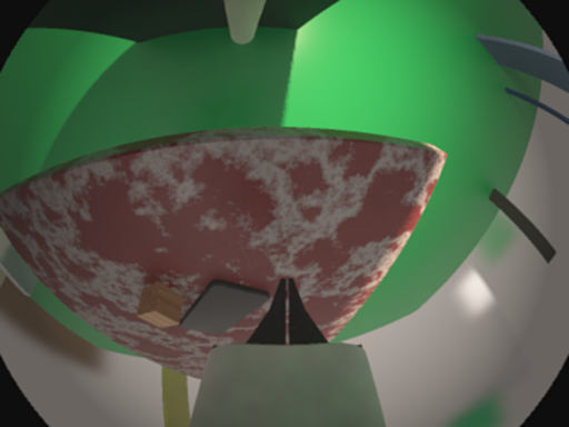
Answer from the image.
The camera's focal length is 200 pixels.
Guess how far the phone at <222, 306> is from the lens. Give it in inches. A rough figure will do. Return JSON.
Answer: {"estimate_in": 9}
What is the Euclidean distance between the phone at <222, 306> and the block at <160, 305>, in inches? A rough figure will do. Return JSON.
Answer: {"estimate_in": 3}
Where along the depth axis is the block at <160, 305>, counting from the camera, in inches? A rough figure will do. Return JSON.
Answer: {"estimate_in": 6}
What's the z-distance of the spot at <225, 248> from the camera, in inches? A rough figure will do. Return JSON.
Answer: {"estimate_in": 7}
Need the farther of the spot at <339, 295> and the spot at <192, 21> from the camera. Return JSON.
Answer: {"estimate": "spot at <192, 21>"}
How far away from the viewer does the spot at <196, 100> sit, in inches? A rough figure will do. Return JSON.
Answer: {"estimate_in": 26}
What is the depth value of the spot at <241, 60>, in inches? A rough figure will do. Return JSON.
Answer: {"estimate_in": 24}
